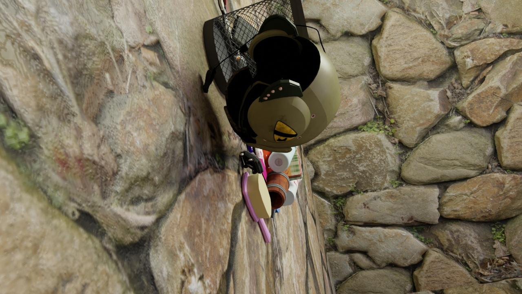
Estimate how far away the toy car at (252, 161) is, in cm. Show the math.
Edge pixels: (239, 155), (263, 169)
Real size across the line of sight ≈ 7.0 cm
Size in pixels = √((263 - 239)² + (169 - 155)²) = 28 px
Focal length ≈ 370 px
Distance from the camera = focal length × real size / size in pixels = 370 × 7.0 / 28 = 92.5 cm
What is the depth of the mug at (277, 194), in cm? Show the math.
Edge pixels: (277, 172), (277, 212)
Real size across the line of sight ≈ 12.1 cm
Size in pixels = 212 - 172 = 40 px
Distance from the camera = focal length × real size / size in pixels = 370 × 12.1 / 40 = 111.9 cm
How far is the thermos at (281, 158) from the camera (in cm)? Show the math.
Edge pixels: (268, 159), (292, 158)
Real size across the line of sight ≈ 7.8 cm
Size in pixels = √((292 - 268)² + (159 - 158)²) = 24 px
Distance from the camera = focal length × real size / size in pixels = 370 × 7.8 / 24 = 120.2 cm
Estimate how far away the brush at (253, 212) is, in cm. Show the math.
Edge pixels: (242, 174), (266, 242)
Real size across the line of sight ≈ 18.7 cm
Size in pixels = √((266 - 242)² + (242 - 174)²) = 72 px
Distance from the camera = focal length × real size / size in pixels = 370 × 18.7 / 72 = 96.1 cm
